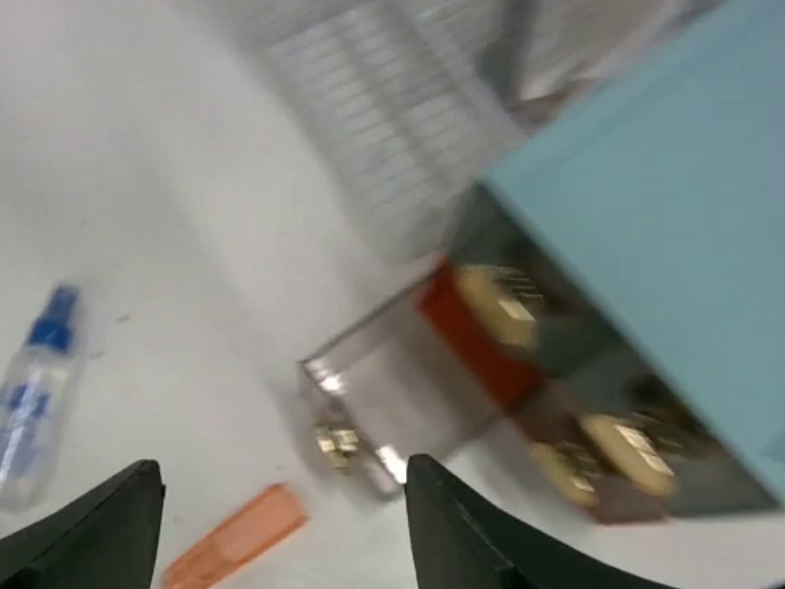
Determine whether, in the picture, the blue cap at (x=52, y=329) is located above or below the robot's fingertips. In the picture, the blue cap at (x=52, y=329) is above the robot's fingertips.
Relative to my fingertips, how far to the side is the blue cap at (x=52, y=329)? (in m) For the blue cap at (x=52, y=329): 0.137 meters left.
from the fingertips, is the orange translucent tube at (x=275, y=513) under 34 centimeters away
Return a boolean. True
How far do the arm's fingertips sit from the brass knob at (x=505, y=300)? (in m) roughly 0.155 meters
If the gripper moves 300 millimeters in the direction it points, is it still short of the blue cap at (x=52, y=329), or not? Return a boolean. False
